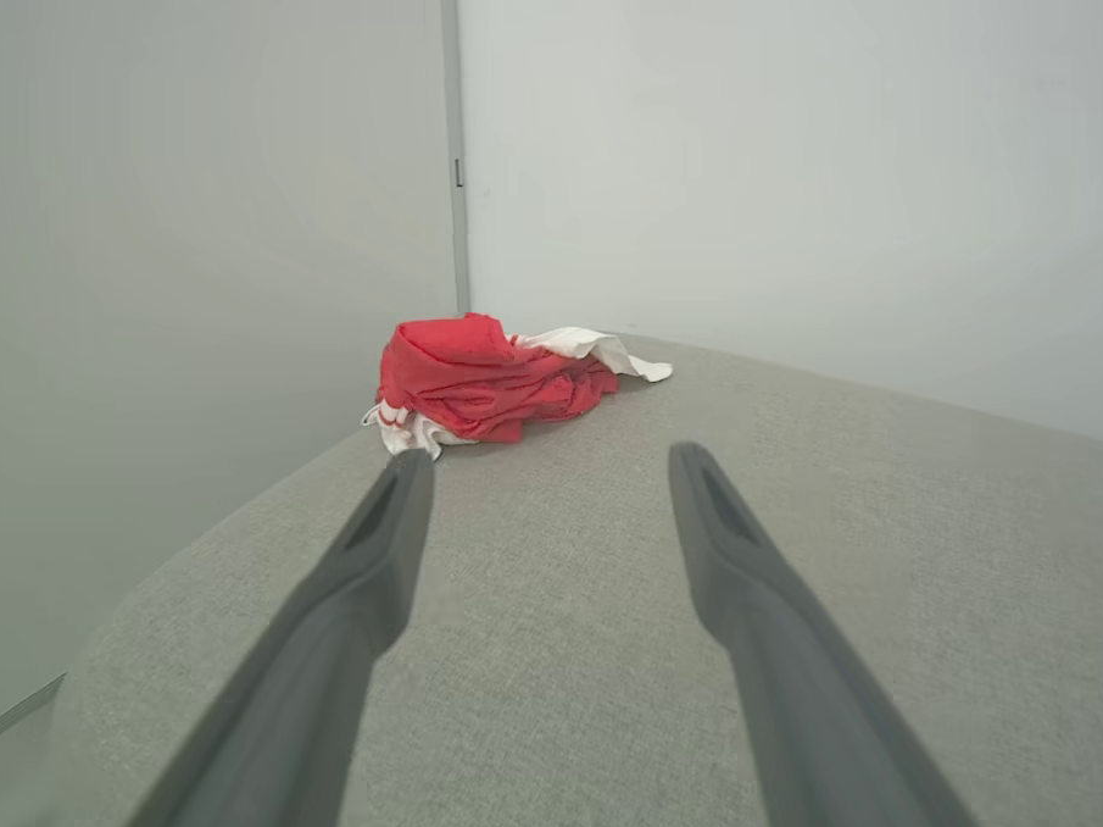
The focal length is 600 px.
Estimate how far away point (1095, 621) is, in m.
0.27
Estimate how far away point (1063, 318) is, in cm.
58.1
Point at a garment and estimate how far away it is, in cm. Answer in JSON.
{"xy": [475, 379], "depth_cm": 35.6}
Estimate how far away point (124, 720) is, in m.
0.24
